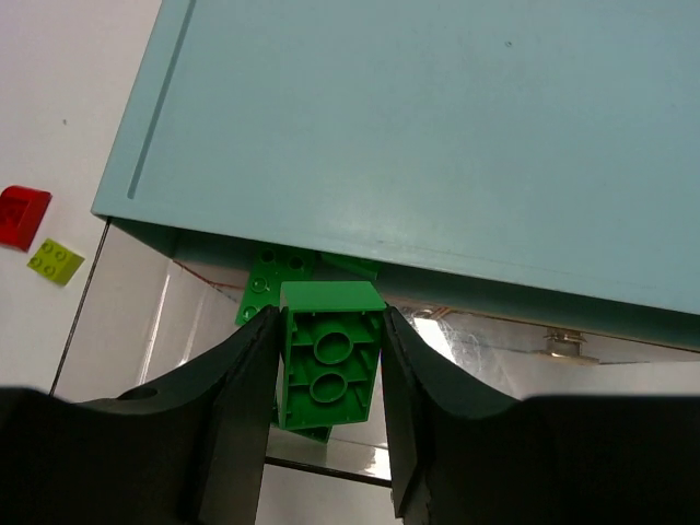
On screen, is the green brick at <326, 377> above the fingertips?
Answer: no
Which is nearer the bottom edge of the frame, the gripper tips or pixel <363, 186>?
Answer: the gripper tips
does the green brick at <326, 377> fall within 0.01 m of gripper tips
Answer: no
